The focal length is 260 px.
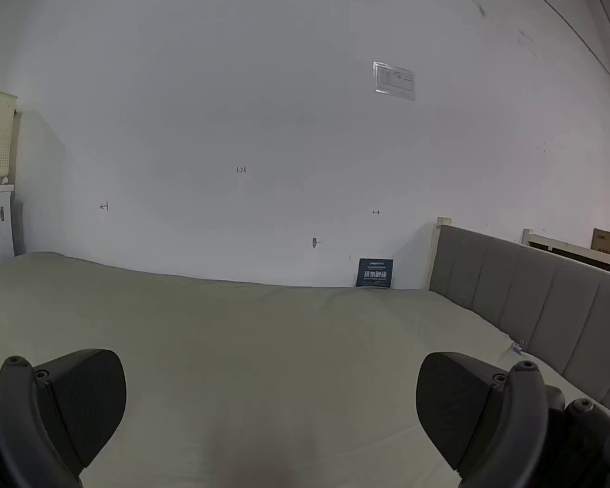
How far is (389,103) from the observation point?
107.1 cm

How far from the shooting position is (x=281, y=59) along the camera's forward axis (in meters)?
0.955

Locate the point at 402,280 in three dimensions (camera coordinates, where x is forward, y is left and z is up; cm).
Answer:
(125.5, -48.4, -18.5)

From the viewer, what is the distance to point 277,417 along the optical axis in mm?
409

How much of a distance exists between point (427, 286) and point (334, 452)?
1.039 m

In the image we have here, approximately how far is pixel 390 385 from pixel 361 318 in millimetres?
336

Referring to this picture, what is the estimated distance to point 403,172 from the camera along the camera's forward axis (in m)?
1.146

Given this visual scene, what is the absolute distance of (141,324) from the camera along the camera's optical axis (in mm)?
606

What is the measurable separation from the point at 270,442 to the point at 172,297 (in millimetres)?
634

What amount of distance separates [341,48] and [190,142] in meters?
0.811

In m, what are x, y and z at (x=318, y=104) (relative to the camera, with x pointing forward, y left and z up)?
(1.025, -0.071, 0.594)

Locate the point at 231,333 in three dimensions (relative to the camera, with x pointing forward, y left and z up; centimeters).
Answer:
(66.9, 19.5, -24.5)

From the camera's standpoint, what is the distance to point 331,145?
1.071 m

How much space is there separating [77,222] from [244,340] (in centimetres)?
103.6

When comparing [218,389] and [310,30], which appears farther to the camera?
[310,30]

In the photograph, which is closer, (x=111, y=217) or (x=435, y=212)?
(x=111, y=217)

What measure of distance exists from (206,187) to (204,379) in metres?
0.782

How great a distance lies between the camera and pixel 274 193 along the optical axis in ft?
3.521

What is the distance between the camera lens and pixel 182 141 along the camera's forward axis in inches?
37.94

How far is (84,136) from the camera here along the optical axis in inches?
34.07

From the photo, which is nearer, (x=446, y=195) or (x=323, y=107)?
(x=323, y=107)
